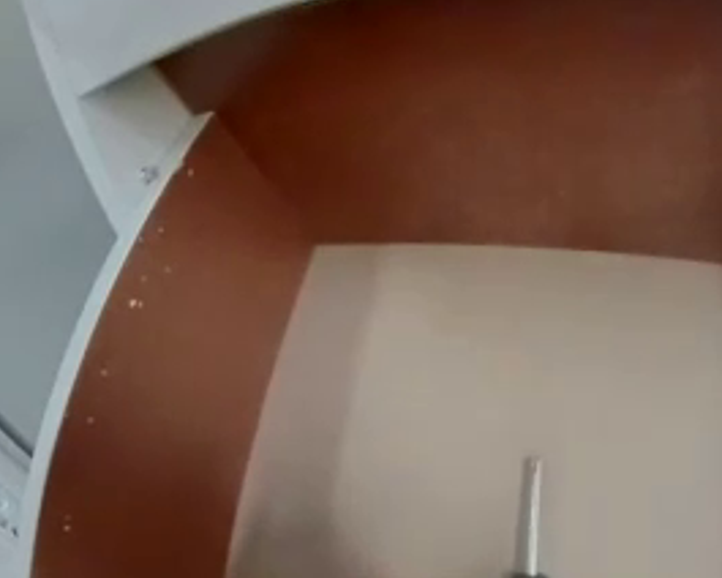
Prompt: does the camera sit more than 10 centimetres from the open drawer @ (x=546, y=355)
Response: yes

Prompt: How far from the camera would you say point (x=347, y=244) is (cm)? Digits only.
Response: 25.7

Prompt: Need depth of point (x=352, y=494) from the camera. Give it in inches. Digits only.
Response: 6.9

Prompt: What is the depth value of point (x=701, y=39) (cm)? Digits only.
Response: 9.1

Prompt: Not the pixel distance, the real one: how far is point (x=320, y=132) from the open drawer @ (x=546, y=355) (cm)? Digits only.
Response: 14.0

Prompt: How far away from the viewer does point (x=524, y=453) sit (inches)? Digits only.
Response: 6.0

